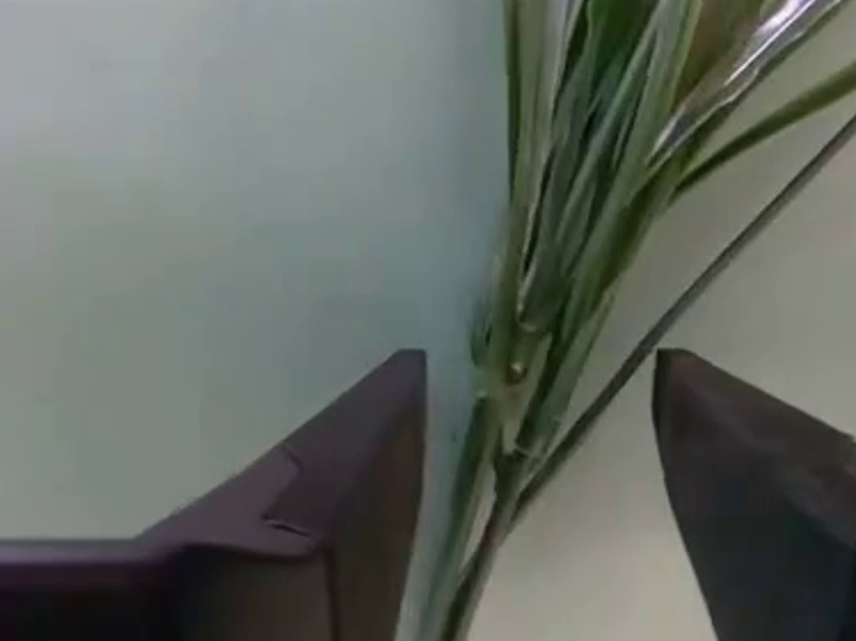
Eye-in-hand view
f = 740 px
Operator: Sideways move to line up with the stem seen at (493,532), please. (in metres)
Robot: 0.010 m to the left
